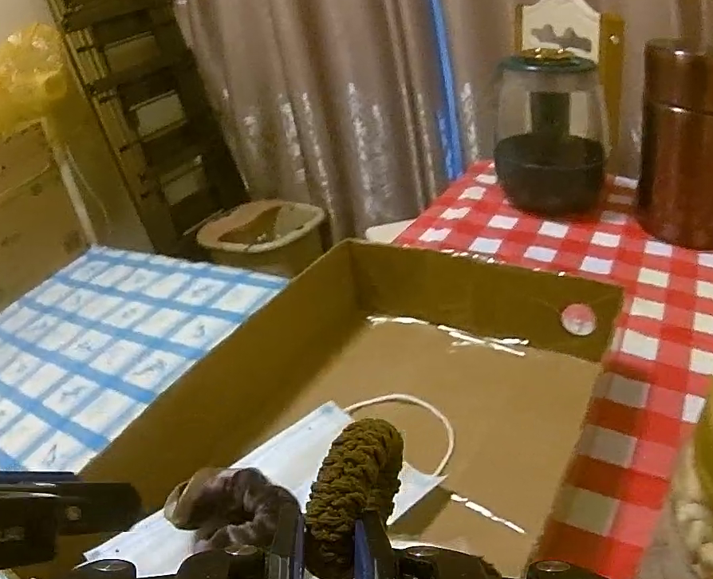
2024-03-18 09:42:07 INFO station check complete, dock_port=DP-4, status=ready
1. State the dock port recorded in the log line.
The dock port recorded is DP-4.
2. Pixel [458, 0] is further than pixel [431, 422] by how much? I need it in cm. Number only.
110.8
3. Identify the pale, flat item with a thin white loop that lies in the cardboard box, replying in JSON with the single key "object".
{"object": "face mask"}
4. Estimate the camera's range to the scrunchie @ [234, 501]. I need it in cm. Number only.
25.6
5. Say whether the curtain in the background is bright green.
No, the curtain in the background is a greyish brown.
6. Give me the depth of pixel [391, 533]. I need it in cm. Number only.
28.6
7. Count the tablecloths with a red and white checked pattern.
There is one red and white checked tablecloth.
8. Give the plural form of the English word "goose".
The plural of "goose" is "geese".
